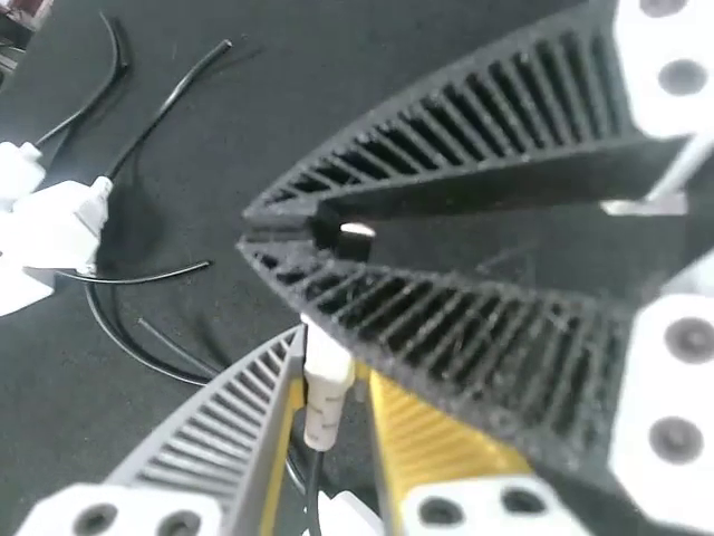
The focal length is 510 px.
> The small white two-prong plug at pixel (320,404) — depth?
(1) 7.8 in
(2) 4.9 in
(2) 4.9 in
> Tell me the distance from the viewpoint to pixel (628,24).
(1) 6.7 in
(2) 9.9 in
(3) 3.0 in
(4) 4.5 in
(3) 3.0 in
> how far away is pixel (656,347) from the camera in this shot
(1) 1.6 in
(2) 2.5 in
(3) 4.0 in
(2) 2.5 in
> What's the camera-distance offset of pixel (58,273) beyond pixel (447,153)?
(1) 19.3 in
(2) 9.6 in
(2) 9.6 in
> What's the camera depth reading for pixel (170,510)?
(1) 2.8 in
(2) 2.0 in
(1) 2.8 in
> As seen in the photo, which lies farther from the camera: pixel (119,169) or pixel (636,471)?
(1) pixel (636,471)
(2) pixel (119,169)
(2) pixel (119,169)
